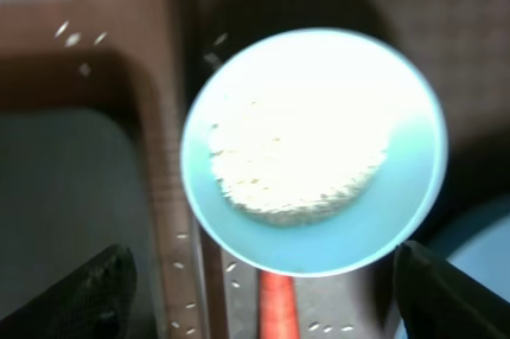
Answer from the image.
(1) Do you know how wide the small light-blue cup is?
Solution: I'd estimate 122 mm.
(2) Estimate depth: the small light-blue cup.
Solution: The depth is 203 mm.
